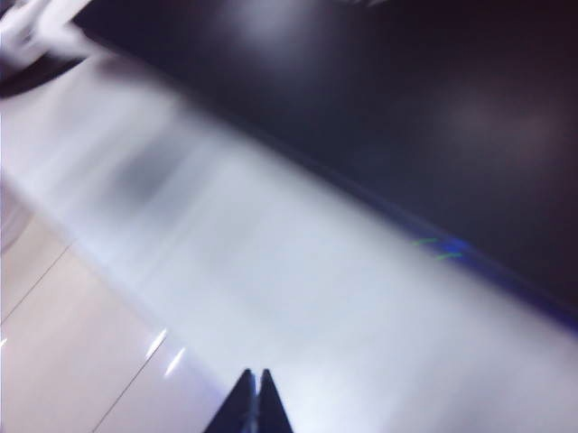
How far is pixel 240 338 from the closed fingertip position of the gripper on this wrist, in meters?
0.104

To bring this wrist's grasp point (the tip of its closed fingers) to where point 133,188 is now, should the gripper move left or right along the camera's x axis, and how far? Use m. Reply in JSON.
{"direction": "left", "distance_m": 0.097}

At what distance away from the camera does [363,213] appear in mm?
205

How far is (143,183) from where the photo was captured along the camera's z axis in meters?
0.270

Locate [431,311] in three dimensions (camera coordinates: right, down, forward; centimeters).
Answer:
(5.7, 4.0, 17.2)

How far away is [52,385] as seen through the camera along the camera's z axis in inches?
39.91

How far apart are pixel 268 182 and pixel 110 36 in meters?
0.125

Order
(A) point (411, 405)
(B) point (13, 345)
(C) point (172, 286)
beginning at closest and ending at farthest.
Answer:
(A) point (411, 405), (C) point (172, 286), (B) point (13, 345)

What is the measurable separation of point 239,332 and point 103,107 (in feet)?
0.747

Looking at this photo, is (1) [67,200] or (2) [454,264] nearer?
(2) [454,264]

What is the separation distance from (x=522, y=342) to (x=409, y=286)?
0.046m

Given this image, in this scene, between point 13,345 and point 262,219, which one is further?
point 13,345

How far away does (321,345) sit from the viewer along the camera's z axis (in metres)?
0.182

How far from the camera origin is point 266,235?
0.717ft

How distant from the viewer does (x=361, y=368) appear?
0.172 m

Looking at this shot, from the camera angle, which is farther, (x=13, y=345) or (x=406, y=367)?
(x=13, y=345)

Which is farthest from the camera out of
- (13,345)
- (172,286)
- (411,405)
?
(13,345)

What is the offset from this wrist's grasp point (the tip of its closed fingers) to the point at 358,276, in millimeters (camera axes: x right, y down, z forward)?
(39, -9, 95)

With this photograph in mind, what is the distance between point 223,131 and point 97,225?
0.334ft

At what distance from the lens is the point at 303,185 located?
22.6 cm

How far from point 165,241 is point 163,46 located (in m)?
0.107

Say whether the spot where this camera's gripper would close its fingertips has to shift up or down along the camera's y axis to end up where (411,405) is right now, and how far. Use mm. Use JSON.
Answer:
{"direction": "down", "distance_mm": 36}

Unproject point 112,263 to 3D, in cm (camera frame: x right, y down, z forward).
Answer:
(-10.8, 2.9, 24.6)

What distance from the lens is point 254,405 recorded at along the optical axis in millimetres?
80

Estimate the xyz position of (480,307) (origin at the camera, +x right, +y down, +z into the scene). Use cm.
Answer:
(7.5, 3.7, 16.8)

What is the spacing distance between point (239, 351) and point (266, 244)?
0.055 m

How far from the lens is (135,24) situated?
237mm
